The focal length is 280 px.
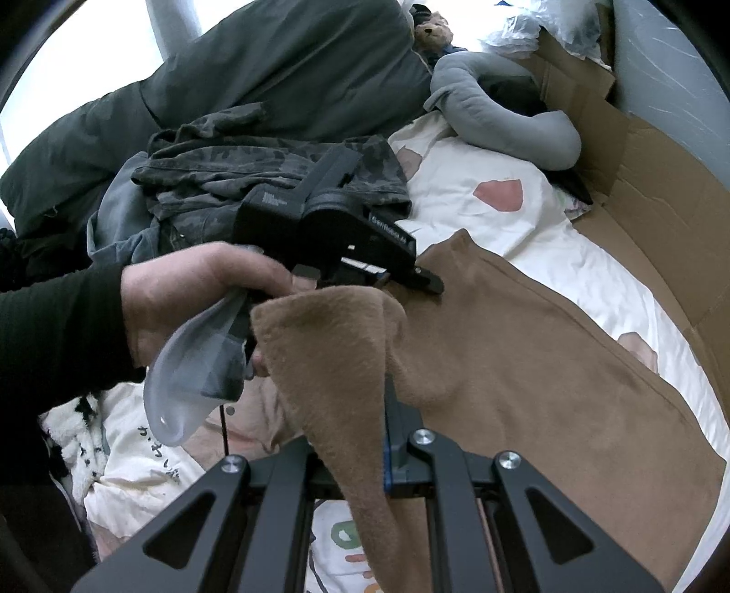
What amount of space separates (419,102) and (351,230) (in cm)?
45.2

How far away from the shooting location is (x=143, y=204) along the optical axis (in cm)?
29.8

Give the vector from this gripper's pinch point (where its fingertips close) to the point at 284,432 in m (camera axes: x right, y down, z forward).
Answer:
(-0.080, 0.081, 0.114)

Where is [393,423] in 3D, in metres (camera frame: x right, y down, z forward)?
(0.008, 0.036, 0.085)

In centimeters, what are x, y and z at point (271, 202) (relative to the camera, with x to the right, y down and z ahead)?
(-4.3, -4.7, 11.3)

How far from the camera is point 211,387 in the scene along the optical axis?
99 mm

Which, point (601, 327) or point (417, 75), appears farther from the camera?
point (417, 75)

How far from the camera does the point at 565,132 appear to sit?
0.303 m

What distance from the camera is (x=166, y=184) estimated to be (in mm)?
297

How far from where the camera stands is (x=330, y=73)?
357 mm

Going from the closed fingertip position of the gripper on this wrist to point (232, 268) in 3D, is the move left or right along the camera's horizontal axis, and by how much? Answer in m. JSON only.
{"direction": "left", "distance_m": 0.063}

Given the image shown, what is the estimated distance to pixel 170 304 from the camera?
0.364 feet

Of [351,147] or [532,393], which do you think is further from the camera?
[351,147]

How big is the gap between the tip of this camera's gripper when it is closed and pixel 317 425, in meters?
0.061

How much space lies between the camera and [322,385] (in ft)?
0.242

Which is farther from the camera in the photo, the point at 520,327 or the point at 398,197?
the point at 398,197

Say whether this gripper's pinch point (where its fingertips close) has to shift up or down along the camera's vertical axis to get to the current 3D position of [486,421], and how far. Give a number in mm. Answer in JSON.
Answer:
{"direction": "down", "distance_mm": 53}

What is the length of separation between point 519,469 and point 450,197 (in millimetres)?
363

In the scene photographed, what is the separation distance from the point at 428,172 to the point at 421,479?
0.417m

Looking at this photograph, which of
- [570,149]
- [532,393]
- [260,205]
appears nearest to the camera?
[260,205]

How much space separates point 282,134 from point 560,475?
60.0 centimetres

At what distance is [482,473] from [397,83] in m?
0.550

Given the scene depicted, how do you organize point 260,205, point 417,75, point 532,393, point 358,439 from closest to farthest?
point 358,439 < point 260,205 < point 532,393 < point 417,75

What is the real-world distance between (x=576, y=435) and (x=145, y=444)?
481mm

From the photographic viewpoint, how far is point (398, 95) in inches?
15.49

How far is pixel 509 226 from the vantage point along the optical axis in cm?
31.3

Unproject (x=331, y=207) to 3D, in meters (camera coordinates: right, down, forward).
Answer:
(-0.016, -0.044, 0.116)
